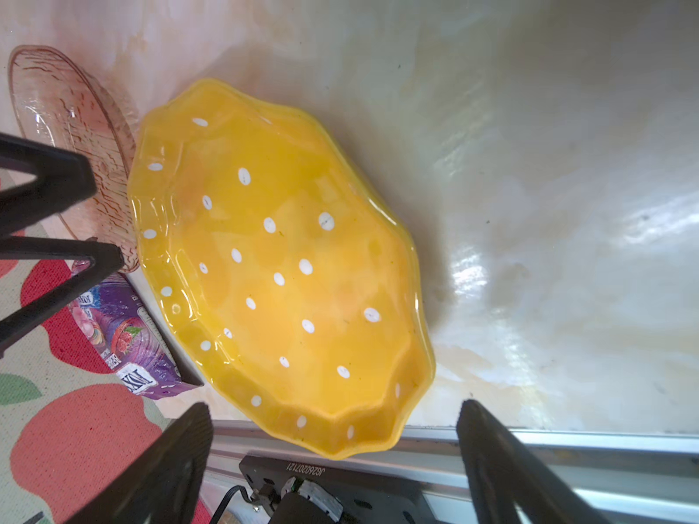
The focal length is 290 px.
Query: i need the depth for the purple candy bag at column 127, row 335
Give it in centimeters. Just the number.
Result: 25.8
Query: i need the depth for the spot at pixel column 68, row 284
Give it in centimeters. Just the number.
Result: 15.9
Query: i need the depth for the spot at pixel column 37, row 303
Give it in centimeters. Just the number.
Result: 14.9
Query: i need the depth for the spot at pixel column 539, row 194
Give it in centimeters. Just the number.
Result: 9.8
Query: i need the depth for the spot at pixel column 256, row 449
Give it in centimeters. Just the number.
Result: 28.4
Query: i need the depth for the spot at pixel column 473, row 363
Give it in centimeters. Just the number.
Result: 13.4
